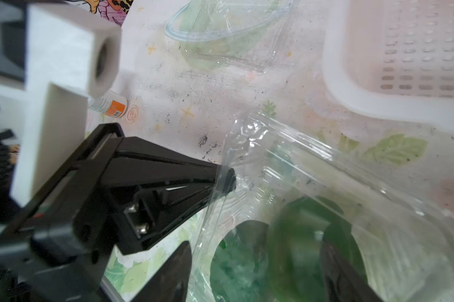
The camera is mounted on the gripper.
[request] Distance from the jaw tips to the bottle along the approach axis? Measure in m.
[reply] 0.267 metres
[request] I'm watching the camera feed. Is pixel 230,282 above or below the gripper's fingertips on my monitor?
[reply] below
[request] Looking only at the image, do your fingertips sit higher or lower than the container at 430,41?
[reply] lower
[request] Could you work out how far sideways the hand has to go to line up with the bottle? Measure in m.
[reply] left: 0.260 metres
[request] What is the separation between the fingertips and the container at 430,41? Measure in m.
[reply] 0.250 metres
